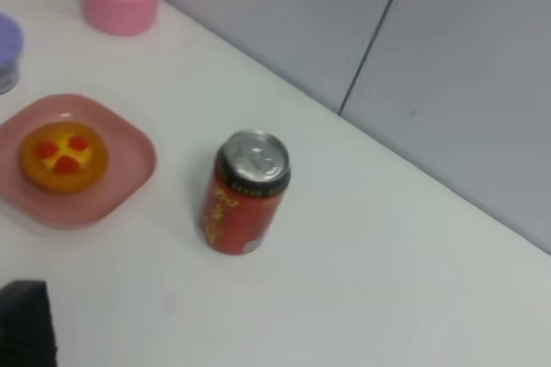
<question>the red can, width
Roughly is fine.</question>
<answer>approximately 6 cm</answer>
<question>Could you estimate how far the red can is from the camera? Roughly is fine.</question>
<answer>approximately 56 cm</answer>
